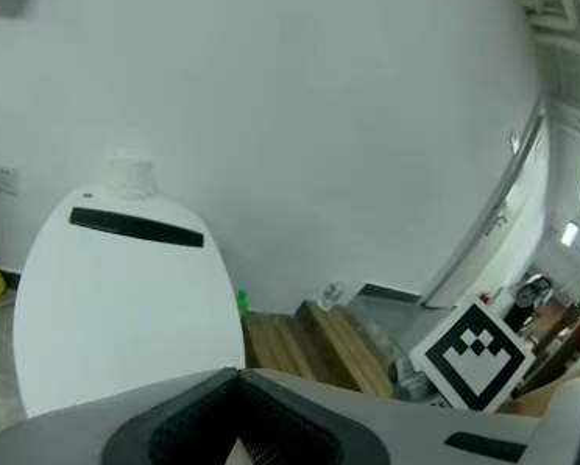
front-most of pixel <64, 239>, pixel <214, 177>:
pixel <64, 239>
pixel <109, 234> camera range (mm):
369
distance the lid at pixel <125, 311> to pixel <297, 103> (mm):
703
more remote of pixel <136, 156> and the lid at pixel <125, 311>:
pixel <136, 156>
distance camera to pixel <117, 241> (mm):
371
